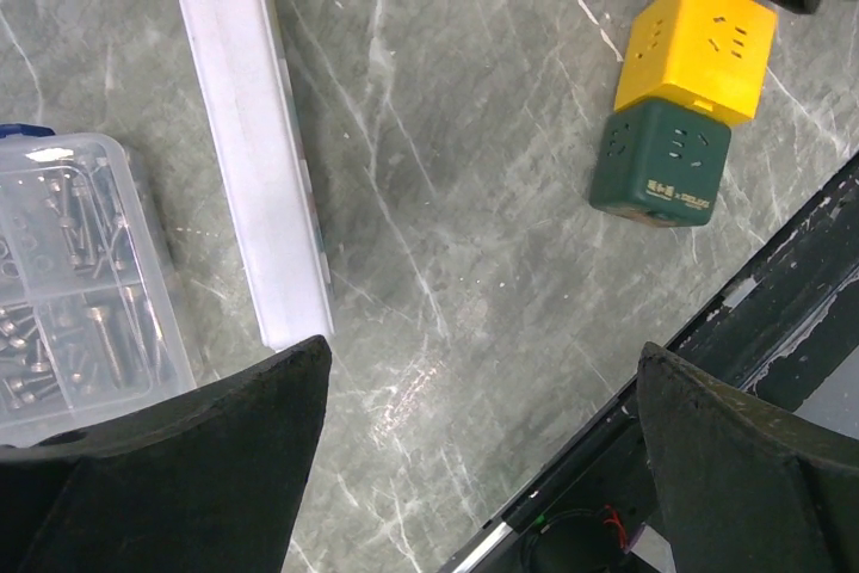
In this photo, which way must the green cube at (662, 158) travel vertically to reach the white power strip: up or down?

Up

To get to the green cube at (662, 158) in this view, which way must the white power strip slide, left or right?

Right

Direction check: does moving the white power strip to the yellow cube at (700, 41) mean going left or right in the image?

Right

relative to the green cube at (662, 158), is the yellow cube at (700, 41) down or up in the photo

Up

